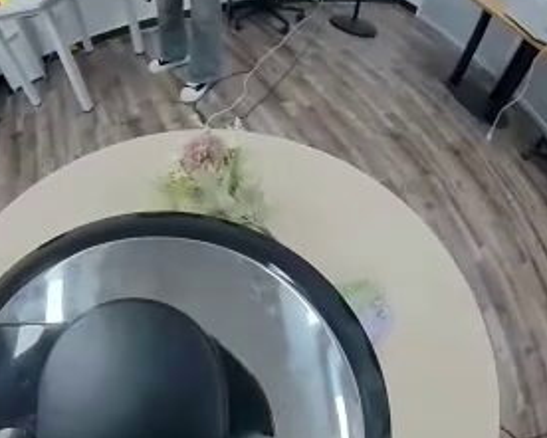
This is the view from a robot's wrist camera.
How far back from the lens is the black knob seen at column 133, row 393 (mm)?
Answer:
about 57 mm
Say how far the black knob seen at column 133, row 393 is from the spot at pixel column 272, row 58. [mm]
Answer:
about 2546 mm
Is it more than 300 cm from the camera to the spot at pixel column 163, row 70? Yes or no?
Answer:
no
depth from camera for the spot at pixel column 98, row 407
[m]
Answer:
about 0.053 m
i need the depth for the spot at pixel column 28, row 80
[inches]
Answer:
about 66.0 in
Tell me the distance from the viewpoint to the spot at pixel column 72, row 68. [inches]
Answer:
about 60.0 in
